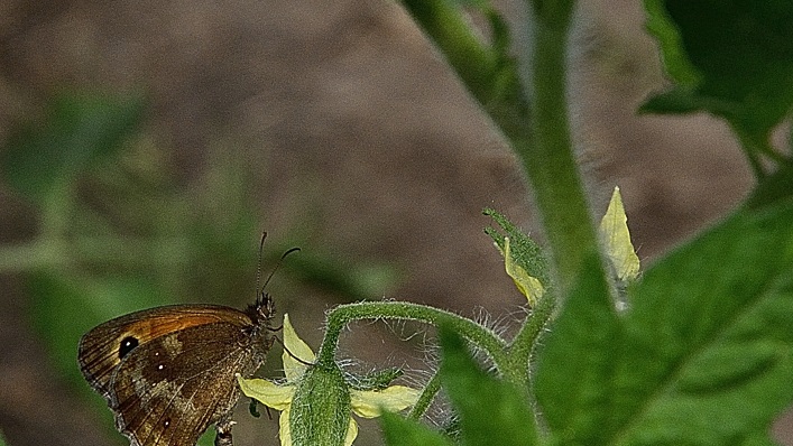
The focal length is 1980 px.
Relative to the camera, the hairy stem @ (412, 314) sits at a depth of 23.0 cm.
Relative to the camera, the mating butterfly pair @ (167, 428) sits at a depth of 25.4 cm.
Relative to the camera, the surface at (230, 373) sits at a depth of 27.0 cm.
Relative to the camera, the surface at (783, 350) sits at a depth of 17.7 cm.
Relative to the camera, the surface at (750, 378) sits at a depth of 17.9 cm.
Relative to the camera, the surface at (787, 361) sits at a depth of 17.7 cm.
